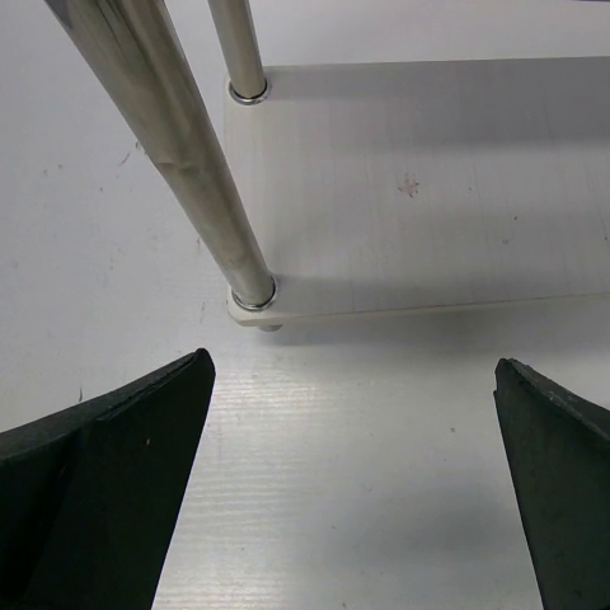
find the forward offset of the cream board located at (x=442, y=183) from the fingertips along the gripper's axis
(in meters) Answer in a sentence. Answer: Projected onto the approach axis, the distance from the fingertips to the cream board located at (x=442, y=183) comes to 0.214 m.
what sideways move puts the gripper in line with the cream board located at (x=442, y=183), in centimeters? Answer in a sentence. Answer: Relative to the jaws, the side-to-side position of the cream board located at (x=442, y=183) is 5.4 cm right.
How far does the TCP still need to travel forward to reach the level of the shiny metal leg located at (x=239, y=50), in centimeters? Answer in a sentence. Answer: Along where the gripper points, the separation between its tips and the shiny metal leg located at (x=239, y=50) is 25.1 cm.
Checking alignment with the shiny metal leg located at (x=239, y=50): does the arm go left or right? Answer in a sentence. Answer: With respect to the fingers, the shiny metal leg located at (x=239, y=50) is located on the left.
